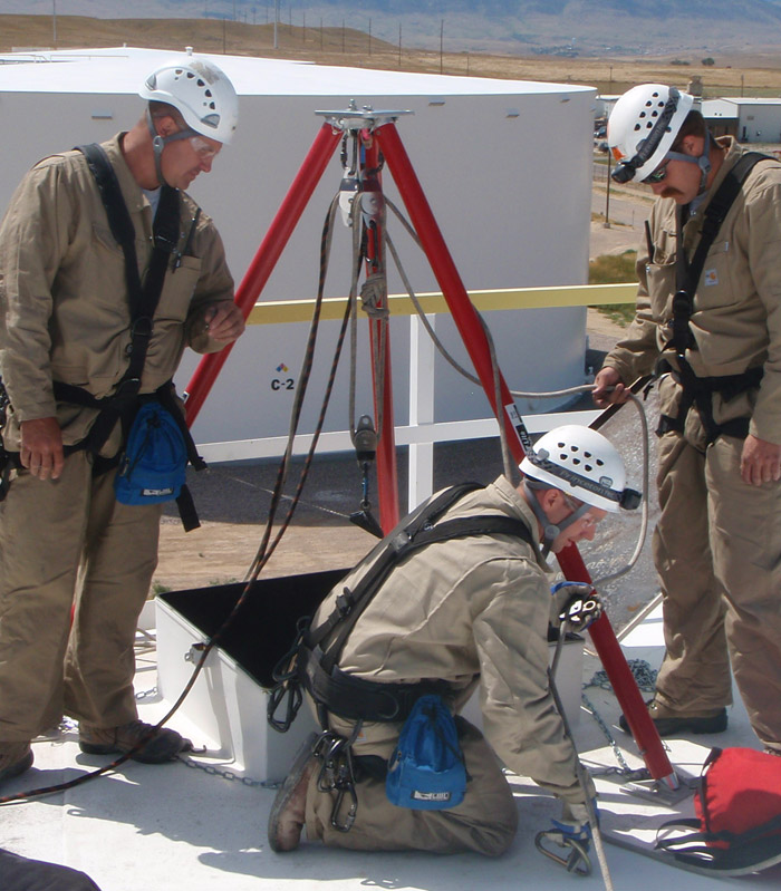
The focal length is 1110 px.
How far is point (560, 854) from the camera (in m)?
2.70
